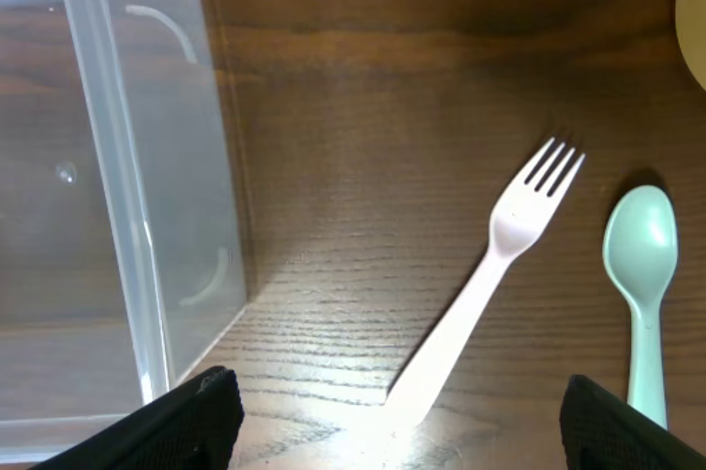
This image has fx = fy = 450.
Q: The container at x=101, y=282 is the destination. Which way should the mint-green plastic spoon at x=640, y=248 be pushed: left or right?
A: left
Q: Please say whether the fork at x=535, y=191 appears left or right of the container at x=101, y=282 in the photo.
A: right
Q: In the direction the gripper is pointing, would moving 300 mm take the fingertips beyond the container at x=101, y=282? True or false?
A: true
